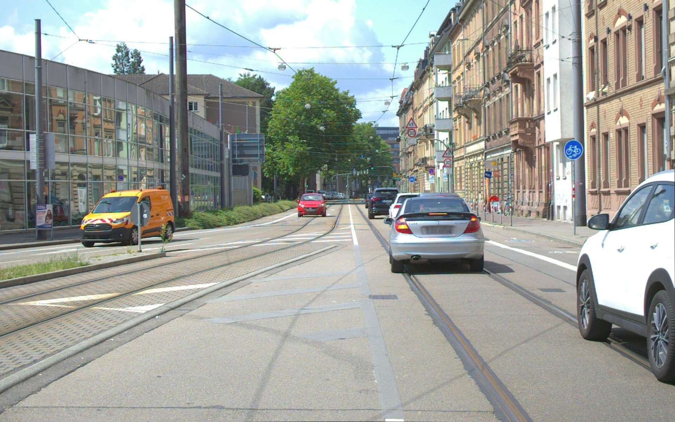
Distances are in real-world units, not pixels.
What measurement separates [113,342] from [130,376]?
2359 mm

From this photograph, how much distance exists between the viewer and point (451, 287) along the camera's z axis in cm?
1816

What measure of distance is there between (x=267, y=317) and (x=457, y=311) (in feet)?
7.88

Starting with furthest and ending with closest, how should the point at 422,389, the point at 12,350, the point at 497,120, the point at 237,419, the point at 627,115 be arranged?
1. the point at 497,120
2. the point at 627,115
3. the point at 12,350
4. the point at 422,389
5. the point at 237,419

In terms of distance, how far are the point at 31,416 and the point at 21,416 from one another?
0.10 meters

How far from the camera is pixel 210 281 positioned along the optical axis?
784 inches

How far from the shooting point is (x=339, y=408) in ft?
27.5

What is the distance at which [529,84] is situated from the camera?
63.8m

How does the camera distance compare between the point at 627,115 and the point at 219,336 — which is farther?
the point at 627,115

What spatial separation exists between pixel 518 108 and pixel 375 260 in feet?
148

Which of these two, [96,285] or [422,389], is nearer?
[422,389]

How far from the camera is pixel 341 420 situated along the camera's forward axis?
7907 mm

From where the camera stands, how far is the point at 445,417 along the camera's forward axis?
8.05 meters

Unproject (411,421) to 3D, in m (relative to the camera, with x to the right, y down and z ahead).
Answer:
(0.50, 1.40, 7.91)

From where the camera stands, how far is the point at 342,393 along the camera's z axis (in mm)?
8930

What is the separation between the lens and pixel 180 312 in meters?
14.9

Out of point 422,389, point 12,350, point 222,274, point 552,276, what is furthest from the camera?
point 222,274

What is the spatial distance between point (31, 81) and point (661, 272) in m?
42.0

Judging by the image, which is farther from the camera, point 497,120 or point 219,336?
point 497,120

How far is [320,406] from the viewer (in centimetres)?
841

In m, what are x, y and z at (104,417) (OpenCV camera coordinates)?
(-1.54, 1.40, 8.05)

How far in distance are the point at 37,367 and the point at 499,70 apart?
229ft

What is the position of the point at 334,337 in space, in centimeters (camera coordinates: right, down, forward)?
(-1, 131, 1218)
